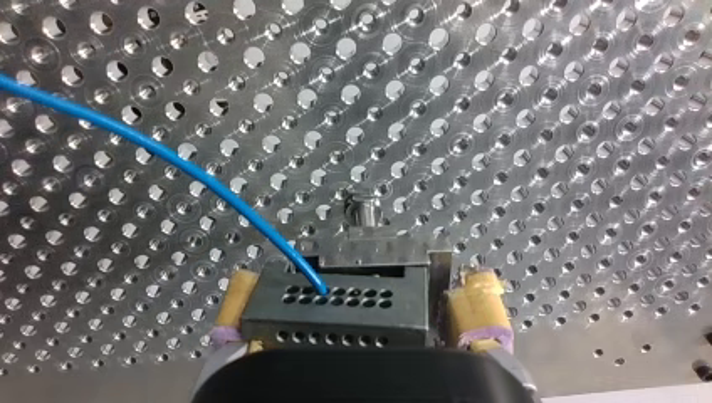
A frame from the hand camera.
> How much farther away does the surface at x=261, y=78 sit than the metal holder at x=378, y=247? Use a full sentence.
Measured from the camera, the surface at x=261, y=78 sits behind the metal holder at x=378, y=247 by 9.8 centimeters.
> How much farther away does the surface at x=632, y=345 sit than the surface at x=402, y=296? Use a full sentence.
Measured from the camera, the surface at x=632, y=345 sits behind the surface at x=402, y=296 by 20.1 centimeters.
> How much farther away does the surface at x=5, y=356 sit than the surface at x=31, y=183? Use a full sentence.
Measured from the camera, the surface at x=5, y=356 sits behind the surface at x=31, y=183 by 5.7 centimeters.
> How much farther away does the surface at x=31, y=138 sit than the surface at x=467, y=306? Use a full sentence.
Measured from the camera, the surface at x=31, y=138 sits behind the surface at x=467, y=306 by 11.7 centimeters.
